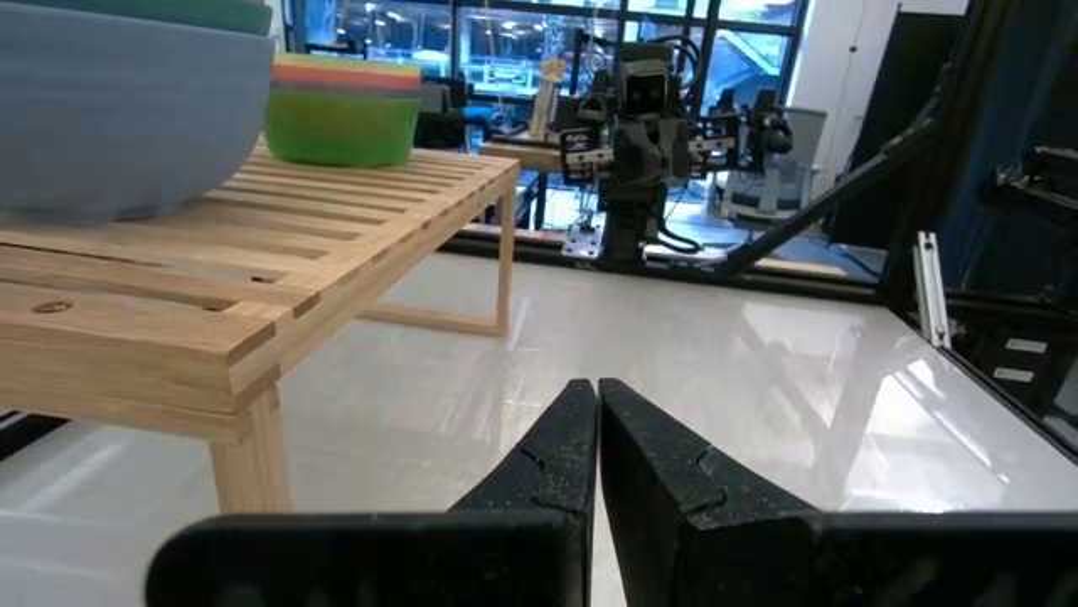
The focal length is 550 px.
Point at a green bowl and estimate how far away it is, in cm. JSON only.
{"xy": [339, 128], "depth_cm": 36.7}
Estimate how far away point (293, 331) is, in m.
0.171
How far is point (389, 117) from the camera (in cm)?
38.2
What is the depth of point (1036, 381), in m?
0.761
